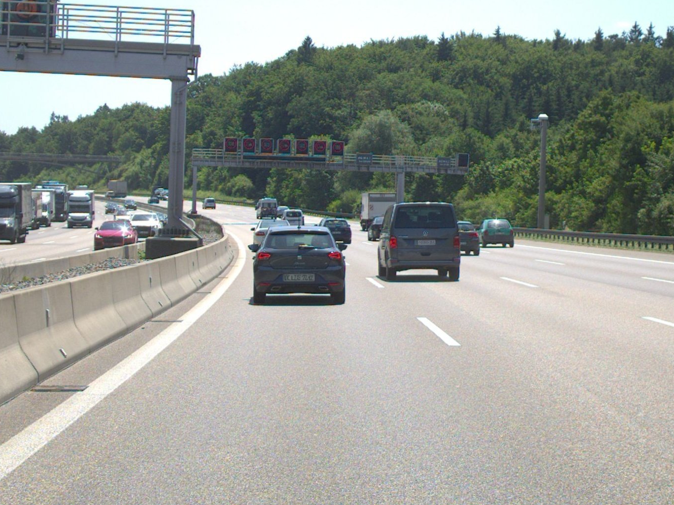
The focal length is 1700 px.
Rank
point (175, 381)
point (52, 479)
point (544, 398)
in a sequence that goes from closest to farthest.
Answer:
1. point (52, 479)
2. point (544, 398)
3. point (175, 381)

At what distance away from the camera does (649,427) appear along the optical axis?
12.5 m

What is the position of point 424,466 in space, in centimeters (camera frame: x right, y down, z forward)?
(54, 132, 1049)

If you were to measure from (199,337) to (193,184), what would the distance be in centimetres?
2595

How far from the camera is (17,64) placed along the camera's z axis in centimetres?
4745

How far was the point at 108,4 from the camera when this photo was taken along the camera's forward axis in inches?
1863

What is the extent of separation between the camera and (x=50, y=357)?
15.9 m

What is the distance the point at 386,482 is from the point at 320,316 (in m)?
16.7

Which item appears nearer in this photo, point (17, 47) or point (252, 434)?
point (252, 434)

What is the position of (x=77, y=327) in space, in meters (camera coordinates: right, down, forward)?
(-2.76, 0.79, 18.08)

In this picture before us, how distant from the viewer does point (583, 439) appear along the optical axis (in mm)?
11878

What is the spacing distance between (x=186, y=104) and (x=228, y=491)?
38.3 m

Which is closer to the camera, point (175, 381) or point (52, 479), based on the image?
point (52, 479)

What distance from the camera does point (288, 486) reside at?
9719mm

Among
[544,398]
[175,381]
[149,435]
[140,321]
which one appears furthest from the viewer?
[140,321]

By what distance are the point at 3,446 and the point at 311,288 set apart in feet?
58.4

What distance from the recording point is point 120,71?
47.4 metres

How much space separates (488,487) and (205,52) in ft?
127

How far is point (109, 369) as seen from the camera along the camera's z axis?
17.4 metres

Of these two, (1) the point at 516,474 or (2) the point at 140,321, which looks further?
(2) the point at 140,321

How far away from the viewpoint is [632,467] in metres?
10.5

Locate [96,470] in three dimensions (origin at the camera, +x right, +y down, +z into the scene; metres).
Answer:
(-1.48, 1.33, 10.45)

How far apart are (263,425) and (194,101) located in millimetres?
35453
